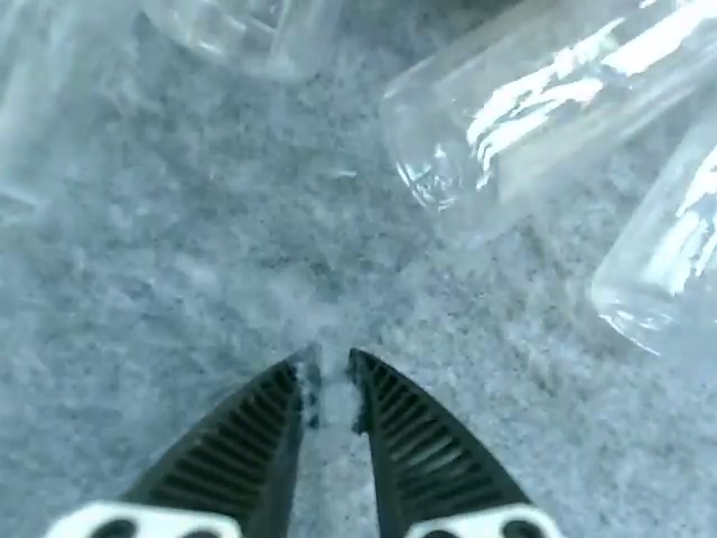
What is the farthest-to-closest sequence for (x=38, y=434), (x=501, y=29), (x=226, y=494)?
1. (x=501, y=29)
2. (x=38, y=434)
3. (x=226, y=494)

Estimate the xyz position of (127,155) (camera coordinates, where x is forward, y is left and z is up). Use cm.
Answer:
(12.2, 5.9, 2.8)

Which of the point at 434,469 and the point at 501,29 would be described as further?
the point at 501,29

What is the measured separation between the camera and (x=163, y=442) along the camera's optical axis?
0.395ft

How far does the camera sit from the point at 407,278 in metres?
0.133

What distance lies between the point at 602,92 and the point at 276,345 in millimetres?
116

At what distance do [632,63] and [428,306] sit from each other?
9.4 centimetres

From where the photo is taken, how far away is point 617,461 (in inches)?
5.53

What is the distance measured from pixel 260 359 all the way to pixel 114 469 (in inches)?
1.61

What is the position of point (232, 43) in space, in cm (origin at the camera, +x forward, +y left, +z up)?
(12.8, 3.5, 5.7)

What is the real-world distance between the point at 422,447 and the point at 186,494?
0.136ft

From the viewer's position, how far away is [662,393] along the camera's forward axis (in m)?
0.144

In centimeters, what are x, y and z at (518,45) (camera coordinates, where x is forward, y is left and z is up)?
(14.2, -4.1, 6.3)

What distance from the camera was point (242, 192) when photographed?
0.127 meters

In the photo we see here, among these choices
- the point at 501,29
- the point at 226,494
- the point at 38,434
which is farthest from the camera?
the point at 501,29

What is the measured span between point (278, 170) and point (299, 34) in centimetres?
3.7

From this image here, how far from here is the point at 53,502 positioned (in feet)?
0.378

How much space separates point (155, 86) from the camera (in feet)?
0.408

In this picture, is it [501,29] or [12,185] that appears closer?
[12,185]

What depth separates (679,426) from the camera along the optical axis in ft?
0.473

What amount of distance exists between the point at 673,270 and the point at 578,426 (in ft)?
0.174

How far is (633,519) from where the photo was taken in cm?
14.0
